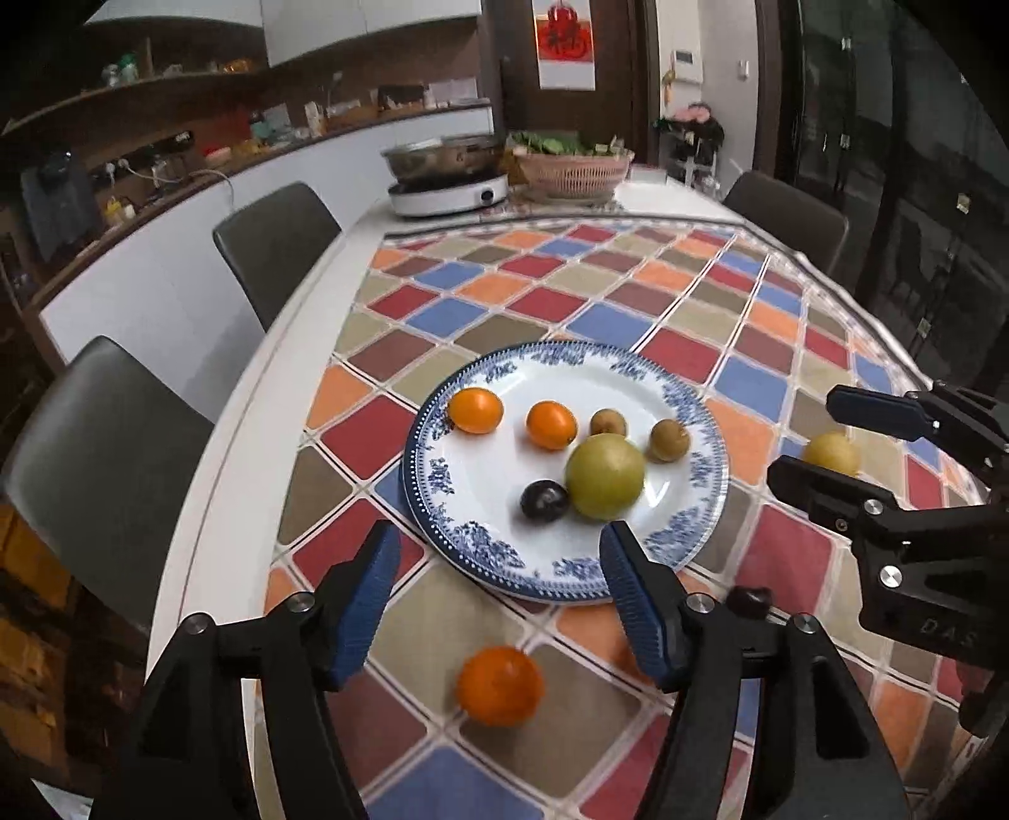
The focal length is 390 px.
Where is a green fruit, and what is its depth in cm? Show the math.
Position in the image: (604, 477)
Opposite edges: (574, 506), (634, 446)
Size in pixels = sqrt((634 - 574)^2 + (506 - 446)^2) = 85 px
Real size: about 4.7 cm
Distance from the camera = focal length * real size / size in pixels = 390 * 4.7 / 85 = 21.6 cm
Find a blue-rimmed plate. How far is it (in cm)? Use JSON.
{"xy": [464, 485], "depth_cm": 24.5}
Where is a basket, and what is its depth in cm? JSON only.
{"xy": [562, 178], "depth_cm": 60.5}
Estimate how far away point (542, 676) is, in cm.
16.8
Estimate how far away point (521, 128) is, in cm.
174.8
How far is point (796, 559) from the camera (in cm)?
18.6
